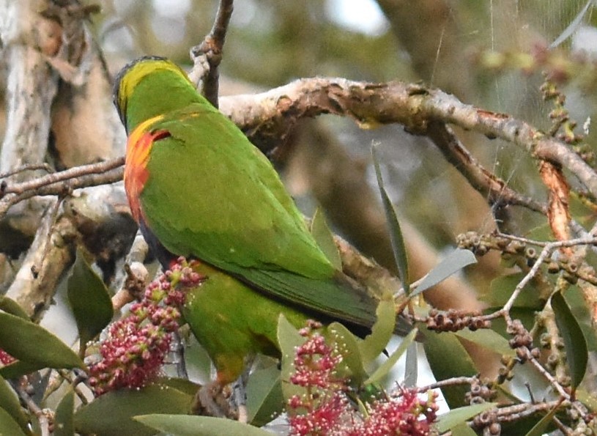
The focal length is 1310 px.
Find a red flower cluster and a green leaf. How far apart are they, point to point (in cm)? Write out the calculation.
Red flower cluster: pixel (143, 333), depth ≈ 66.8 cm
Green leaf: pixel (392, 226), depth ≈ 69.9 cm
Gap in the image plane ≈ 14.0 cm
Depth gap = 69.9 - 66.8 = 3.1 cm
Total distance = √(gap in the image plane² + depth gap²) = √(14.0² + 3.1²) = 14.3 cm
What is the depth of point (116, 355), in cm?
67.0
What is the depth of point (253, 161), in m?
0.954
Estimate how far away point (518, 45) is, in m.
1.014
